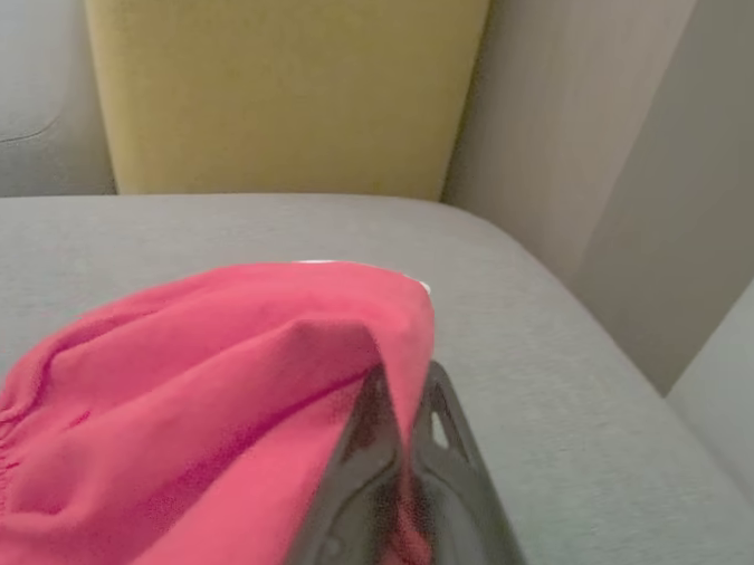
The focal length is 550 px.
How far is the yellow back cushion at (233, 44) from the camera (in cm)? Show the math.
Physical size ≈ 30.2 cm
Opposite edges: (91, 44), (482, 44)
Size in pixels = 482 - 91 = 391 px
Depth = focal length * physical size / size in pixels = 550 * 30.2 / 391 = 42.5 cm
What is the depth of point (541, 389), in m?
0.267
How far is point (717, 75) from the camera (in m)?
0.337
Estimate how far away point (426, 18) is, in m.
0.418
